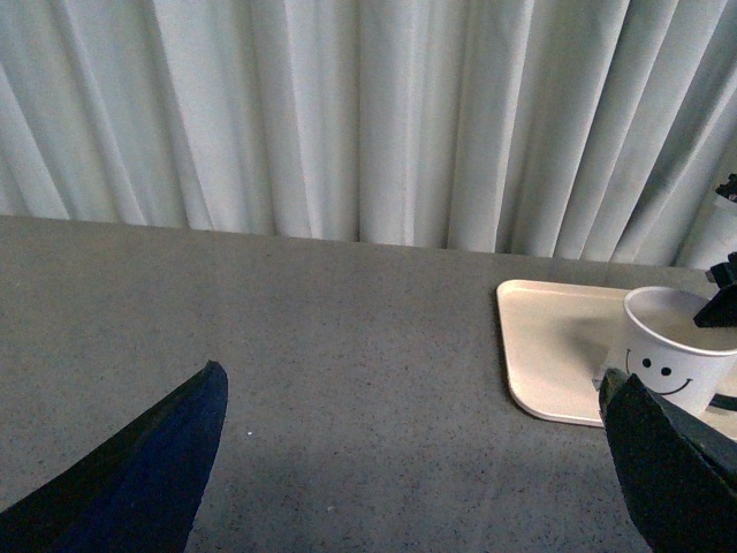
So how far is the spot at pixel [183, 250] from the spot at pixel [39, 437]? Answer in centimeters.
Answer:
34.9 centimetres
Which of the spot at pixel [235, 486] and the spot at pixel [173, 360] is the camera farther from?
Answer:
the spot at pixel [173, 360]
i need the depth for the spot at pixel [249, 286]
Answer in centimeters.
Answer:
59.3 centimetres
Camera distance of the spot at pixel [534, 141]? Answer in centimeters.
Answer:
59.9 centimetres
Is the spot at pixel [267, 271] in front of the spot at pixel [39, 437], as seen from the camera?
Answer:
no
